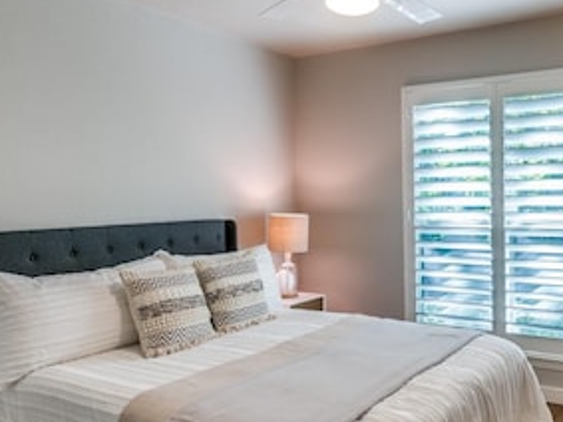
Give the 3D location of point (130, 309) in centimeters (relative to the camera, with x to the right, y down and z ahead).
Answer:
(-70, 48, 287)

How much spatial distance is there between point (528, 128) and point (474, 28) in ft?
2.78

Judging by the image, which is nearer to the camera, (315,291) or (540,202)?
(540,202)

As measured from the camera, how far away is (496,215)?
11.6 ft

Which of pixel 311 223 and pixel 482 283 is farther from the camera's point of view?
pixel 311 223

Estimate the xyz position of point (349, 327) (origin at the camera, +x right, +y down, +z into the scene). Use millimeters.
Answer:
(390, 634, 2896)

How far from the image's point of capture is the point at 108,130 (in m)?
3.50

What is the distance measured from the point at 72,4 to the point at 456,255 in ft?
9.40

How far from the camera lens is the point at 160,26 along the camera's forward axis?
12.2 feet

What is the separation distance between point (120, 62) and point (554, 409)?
11.6 feet

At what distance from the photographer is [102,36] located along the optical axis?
3442 mm

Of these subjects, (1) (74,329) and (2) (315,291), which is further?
(2) (315,291)

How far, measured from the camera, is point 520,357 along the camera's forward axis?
2496 millimetres

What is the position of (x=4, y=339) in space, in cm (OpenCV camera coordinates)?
(-112, 54, 259)

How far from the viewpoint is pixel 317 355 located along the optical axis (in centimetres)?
246

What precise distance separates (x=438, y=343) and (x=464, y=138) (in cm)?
174

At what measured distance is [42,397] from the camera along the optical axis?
2422 millimetres

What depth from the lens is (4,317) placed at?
8.57ft

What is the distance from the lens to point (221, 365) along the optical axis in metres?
2.43

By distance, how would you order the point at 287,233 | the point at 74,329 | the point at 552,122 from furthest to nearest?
the point at 287,233, the point at 552,122, the point at 74,329

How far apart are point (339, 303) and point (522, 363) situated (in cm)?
212

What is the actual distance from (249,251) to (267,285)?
248mm

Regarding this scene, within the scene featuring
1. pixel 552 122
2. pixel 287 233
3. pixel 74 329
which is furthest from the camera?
pixel 287 233
